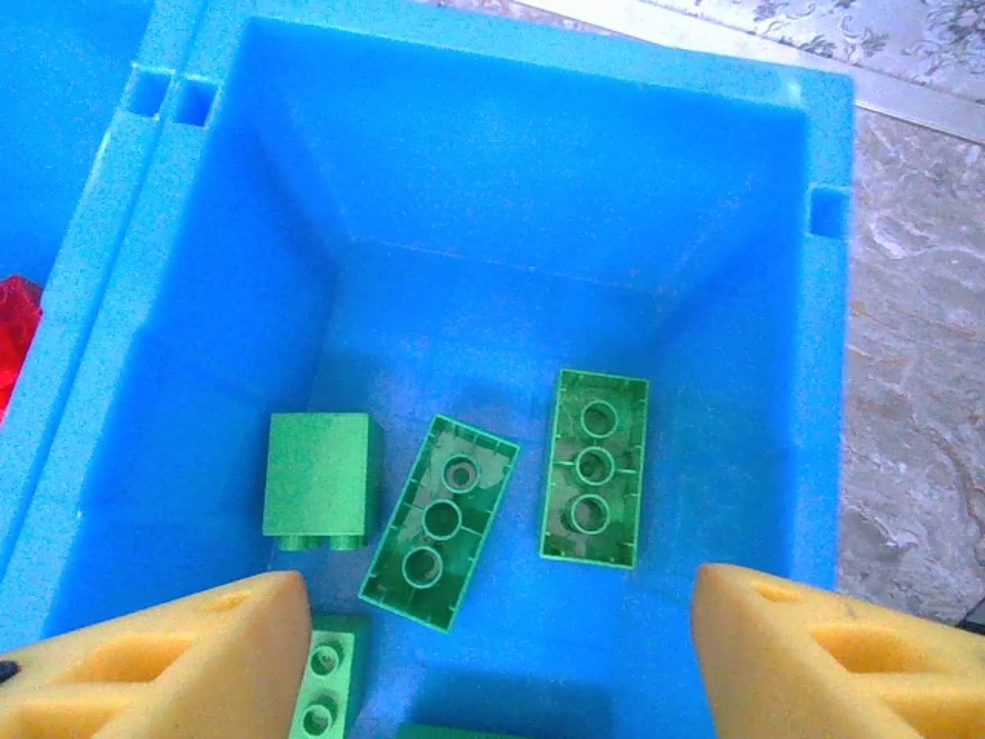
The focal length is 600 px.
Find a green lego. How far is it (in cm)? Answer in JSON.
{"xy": [422, 568], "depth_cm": 19.7}
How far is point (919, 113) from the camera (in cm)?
27.9
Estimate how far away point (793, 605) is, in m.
0.075
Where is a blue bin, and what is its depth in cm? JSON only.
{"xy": [408, 211], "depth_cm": 21.2}
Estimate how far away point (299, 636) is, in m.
0.091
